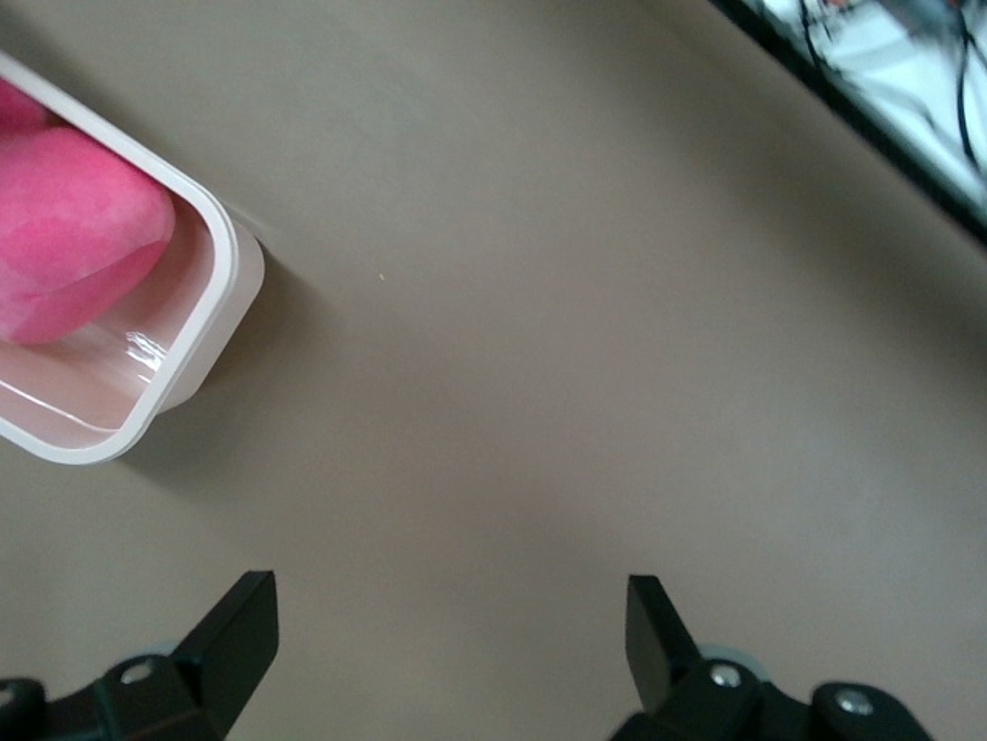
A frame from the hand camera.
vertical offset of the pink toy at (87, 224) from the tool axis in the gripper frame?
13.8 centimetres up
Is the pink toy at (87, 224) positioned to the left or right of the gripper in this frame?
left
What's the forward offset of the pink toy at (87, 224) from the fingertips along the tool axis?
30.5 centimetres
